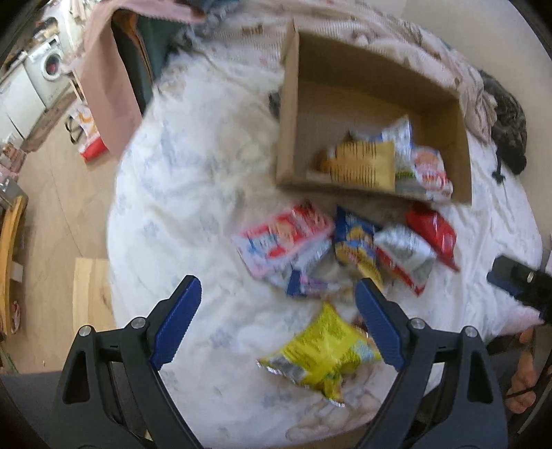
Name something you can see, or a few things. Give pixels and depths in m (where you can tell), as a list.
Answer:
- chair (103, 69)
- wooden floor (51, 207)
- open cardboard box (348, 58): 0.206 m
- pink-red pack (279, 238): 0.228 m
- yellow bag (320, 352): 0.148 m
- red bag (432, 233): 0.213 m

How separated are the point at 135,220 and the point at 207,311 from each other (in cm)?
14.3

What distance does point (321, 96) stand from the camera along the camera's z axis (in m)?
0.277

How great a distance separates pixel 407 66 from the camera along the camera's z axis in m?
0.188

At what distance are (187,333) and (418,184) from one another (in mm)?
303

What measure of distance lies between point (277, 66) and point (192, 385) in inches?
23.51

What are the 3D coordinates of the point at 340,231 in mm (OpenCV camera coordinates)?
(69, 11, 226)

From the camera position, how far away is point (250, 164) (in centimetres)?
27.4

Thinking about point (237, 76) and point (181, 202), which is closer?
point (181, 202)

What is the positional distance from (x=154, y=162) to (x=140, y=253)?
0.132 m

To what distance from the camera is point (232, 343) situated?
18.3cm

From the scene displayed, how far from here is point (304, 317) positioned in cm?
20.5

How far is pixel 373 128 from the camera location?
28.9cm

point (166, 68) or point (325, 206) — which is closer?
point (325, 206)

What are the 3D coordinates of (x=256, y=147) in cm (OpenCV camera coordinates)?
(-3.0, -10.5, 28.8)

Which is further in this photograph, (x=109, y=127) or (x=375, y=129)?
(x=109, y=127)

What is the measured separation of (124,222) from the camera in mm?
221

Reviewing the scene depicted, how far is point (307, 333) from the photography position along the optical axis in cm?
16.6
